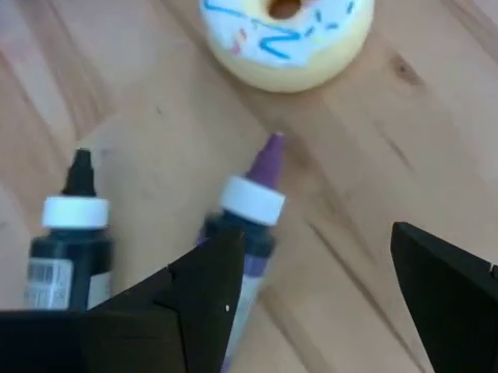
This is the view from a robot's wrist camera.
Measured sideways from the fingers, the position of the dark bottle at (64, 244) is 11 centimetres to the left.
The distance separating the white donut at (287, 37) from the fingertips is 9 centimetres.
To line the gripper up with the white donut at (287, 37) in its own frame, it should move 1 centimetre to the left and 6 centimetres up.
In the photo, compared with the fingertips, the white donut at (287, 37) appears higher.
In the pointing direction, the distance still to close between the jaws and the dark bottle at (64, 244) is 4 centimetres.
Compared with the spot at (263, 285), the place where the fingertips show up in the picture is higher.
